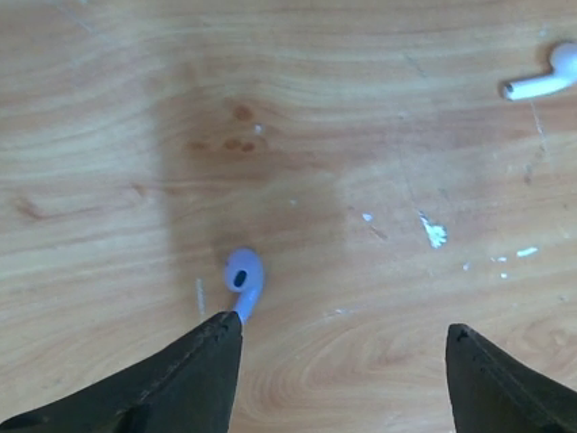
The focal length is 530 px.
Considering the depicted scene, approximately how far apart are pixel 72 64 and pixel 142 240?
2.37 inches

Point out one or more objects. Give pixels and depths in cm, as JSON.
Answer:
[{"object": "lilac earbud", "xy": [244, 276], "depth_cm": 19.6}, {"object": "white earbud", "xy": [568, 66], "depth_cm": 17.7}, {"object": "table", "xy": [62, 98], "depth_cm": 17.6}]

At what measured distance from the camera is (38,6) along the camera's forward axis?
16.8 centimetres

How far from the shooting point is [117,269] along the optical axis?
19.5 centimetres

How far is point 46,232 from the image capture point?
18.9 cm

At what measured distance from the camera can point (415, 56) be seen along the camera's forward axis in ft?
0.597

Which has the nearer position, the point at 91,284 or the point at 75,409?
the point at 75,409

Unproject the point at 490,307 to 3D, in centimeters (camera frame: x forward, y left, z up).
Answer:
(21.5, -8.6, -3.9)

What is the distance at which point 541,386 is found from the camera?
0.293ft

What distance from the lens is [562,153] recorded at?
19.7 centimetres

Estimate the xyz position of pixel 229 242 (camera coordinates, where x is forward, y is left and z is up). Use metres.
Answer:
(0.196, 0.021, -0.010)

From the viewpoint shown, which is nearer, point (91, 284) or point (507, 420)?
point (507, 420)

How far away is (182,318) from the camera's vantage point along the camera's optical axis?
20.3 cm

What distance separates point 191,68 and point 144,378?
0.111 metres

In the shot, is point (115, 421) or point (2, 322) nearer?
point (115, 421)

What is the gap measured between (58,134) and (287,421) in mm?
142

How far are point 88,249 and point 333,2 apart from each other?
0.118 m

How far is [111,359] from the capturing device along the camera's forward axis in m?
0.205
